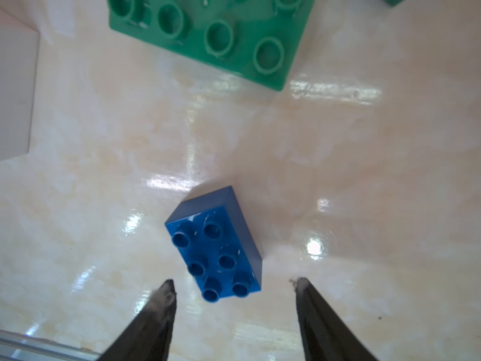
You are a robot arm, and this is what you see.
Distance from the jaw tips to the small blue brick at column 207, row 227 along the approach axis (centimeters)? 1.0
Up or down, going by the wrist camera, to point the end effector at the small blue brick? up
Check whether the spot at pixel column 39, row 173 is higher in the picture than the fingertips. yes
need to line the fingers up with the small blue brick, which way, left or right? left
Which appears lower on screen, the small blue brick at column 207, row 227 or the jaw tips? the jaw tips
